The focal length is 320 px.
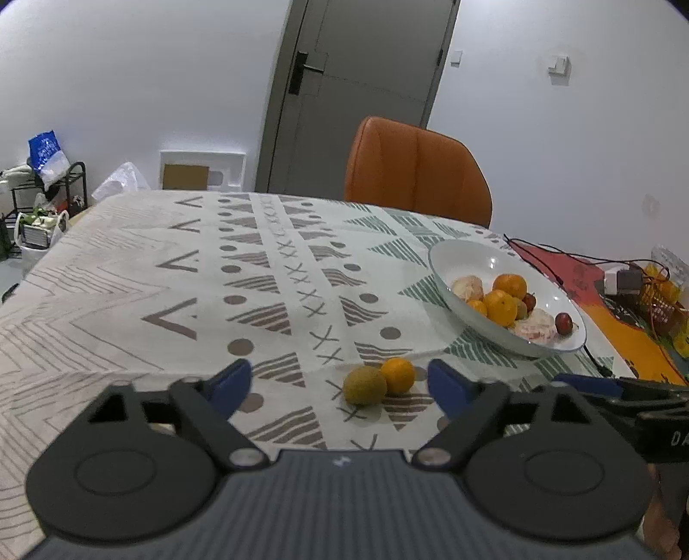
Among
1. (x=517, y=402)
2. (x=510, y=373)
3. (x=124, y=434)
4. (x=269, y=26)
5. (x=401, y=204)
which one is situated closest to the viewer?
(x=124, y=434)

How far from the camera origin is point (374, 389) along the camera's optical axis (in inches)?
7.66

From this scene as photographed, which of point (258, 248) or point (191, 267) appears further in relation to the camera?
point (258, 248)

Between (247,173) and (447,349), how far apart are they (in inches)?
61.79

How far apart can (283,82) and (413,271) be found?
1.447 metres

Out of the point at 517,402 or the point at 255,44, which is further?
the point at 255,44

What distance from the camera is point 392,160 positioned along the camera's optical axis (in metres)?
0.742

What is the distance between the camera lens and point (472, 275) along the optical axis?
35.1cm

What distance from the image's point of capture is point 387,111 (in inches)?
61.35

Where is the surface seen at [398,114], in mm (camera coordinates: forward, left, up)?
(1583, -319, 962)

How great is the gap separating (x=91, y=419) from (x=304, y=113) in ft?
5.531

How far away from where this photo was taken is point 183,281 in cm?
25.6

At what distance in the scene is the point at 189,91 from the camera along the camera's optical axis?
48.48 inches

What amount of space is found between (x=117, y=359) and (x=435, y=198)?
33.25 inches

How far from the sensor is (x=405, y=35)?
1.309 metres

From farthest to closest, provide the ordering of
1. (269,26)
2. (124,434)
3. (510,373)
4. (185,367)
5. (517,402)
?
(269,26) → (510,373) → (185,367) → (517,402) → (124,434)

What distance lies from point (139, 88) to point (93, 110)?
288 millimetres

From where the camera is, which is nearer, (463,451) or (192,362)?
(463,451)

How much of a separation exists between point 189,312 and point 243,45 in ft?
5.144

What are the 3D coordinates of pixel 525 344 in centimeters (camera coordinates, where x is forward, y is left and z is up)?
(24.0, -15.9, -4.9)

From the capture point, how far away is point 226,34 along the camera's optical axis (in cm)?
111.5

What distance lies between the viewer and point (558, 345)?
0.907 ft

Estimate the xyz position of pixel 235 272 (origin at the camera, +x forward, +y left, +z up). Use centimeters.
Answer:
(28.4, 9.7, 1.4)
